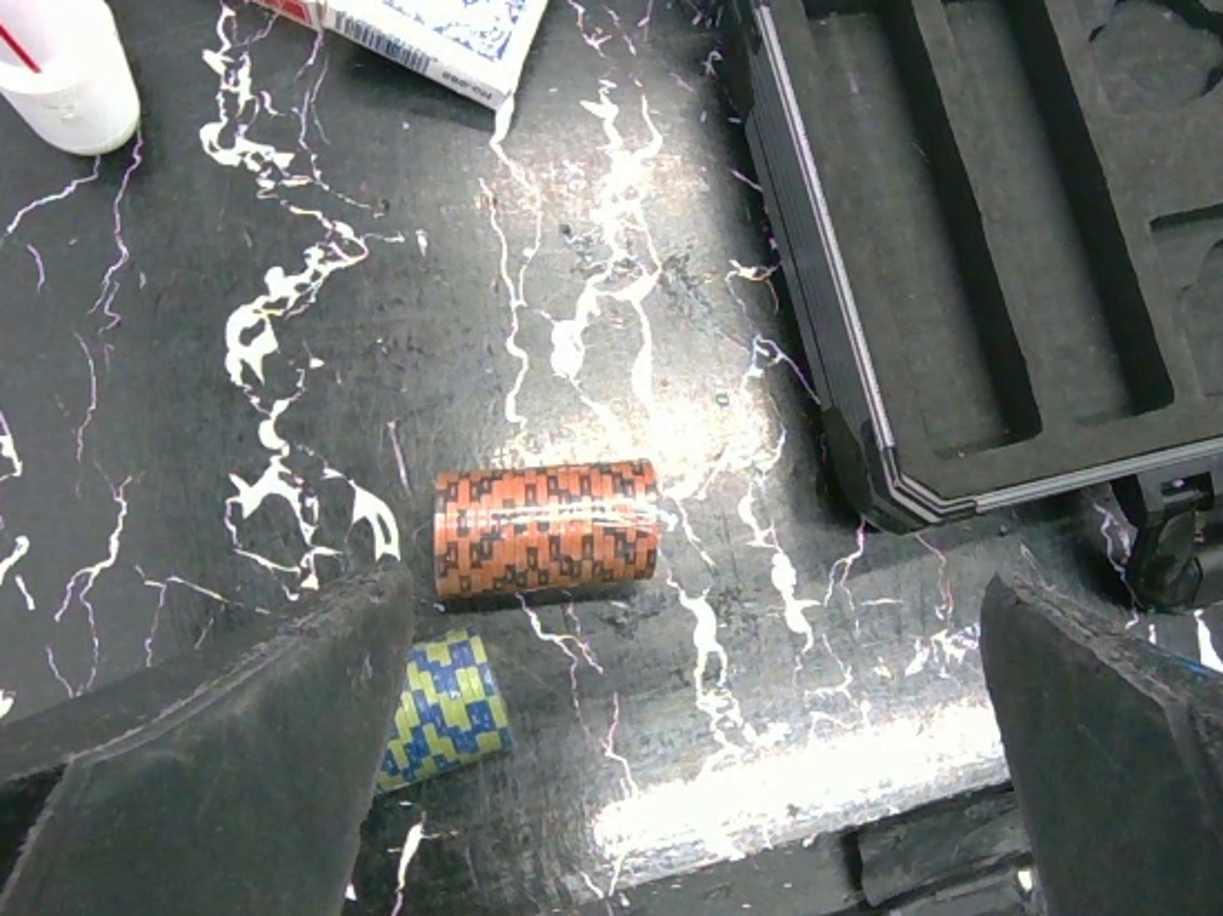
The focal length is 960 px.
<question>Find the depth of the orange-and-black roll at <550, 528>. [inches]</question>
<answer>11.5 inches.</answer>
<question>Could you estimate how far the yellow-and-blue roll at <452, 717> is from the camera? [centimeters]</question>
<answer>27.5 centimeters.</answer>
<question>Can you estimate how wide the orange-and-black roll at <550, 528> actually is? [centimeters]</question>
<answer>3.8 centimeters.</answer>
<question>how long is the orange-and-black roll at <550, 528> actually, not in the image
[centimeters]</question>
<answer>6.7 centimeters.</answer>
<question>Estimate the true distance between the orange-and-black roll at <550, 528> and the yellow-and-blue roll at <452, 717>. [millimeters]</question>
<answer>61 millimeters.</answer>
